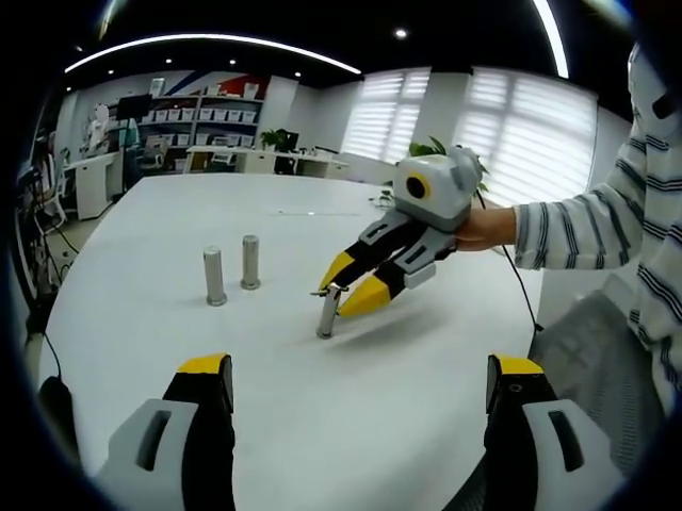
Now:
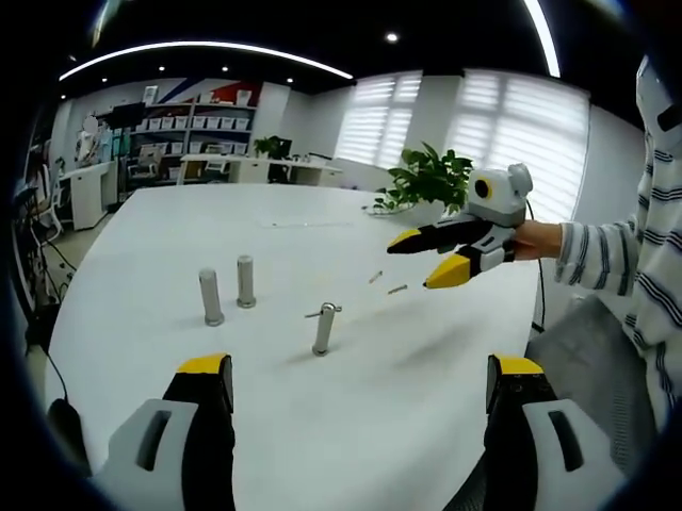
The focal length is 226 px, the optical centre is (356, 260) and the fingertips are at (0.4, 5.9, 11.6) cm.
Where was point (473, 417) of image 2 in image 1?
[475, 412]
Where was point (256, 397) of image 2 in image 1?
[257, 380]
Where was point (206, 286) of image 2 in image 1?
[210, 266]
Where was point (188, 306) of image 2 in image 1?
[190, 286]
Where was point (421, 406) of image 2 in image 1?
[425, 395]
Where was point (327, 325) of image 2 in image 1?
[332, 308]
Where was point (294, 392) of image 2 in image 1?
[297, 375]
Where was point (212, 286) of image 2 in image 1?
[216, 266]
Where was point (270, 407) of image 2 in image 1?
[271, 390]
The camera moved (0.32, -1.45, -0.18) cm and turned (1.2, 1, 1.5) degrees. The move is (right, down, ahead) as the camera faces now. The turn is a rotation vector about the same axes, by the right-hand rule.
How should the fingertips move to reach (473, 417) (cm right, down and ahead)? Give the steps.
Same point in image 1: (475, 412)
Lens distortion: too large to triangulate
Depth by eye ≈ 17.6 cm
Right of the camera ≈ 12.7 cm
Down from the camera ≈ 17.2 cm
Offset = (right, down, depth) - fingertips = (12.7, 17.2, 17.6) - (0.4, 5.9, 11.6) = (12.3, 11.3, 6.0) cm
Is that point where the fingertips would close? no
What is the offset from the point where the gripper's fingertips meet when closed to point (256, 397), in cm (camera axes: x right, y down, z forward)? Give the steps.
Same point in image 1: (257, 380)
Lens distortion: too large to triangulate
Depth by eye ≈ 15.9 cm
Right of the camera ≈ -8.9 cm
Down from the camera ≈ 12.2 cm
Offset = (right, down, depth) - fingertips = (-8.9, 12.2, 15.9) - (0.4, 5.9, 11.6) = (-9.3, 6.3, 4.3) cm
Is that point where the fingertips would close? no
